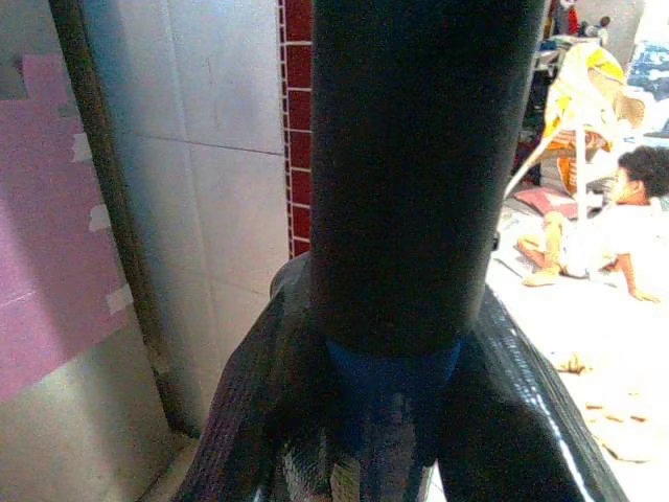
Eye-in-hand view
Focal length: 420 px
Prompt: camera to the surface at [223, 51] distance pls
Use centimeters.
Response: Around 49.2 cm.

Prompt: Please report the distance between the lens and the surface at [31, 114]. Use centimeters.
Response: The camera is 50.1 cm from the surface at [31, 114].

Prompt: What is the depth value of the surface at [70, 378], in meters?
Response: The depth is 0.604 m.

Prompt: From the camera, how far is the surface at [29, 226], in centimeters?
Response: I'd say 51.8 cm.

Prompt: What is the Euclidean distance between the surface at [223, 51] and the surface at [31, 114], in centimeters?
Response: Approximately 24.1 cm.

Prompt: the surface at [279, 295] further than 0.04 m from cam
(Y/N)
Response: Y

